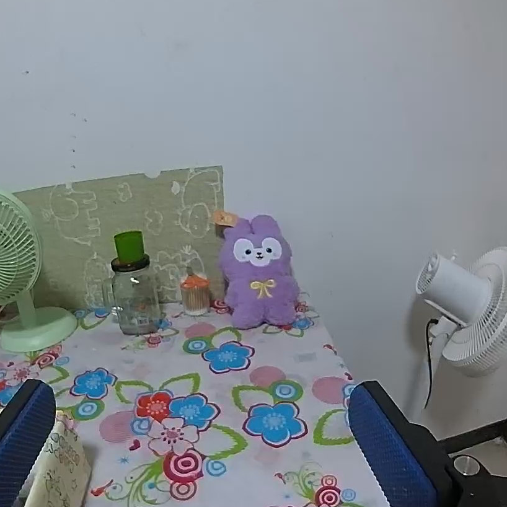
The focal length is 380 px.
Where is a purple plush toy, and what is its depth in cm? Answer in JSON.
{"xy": [264, 291], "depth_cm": 68.5}
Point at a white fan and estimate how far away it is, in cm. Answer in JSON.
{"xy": [488, 305], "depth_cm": 62.0}
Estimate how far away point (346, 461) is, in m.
0.38
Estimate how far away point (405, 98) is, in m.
0.68
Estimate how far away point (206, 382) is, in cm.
55.8
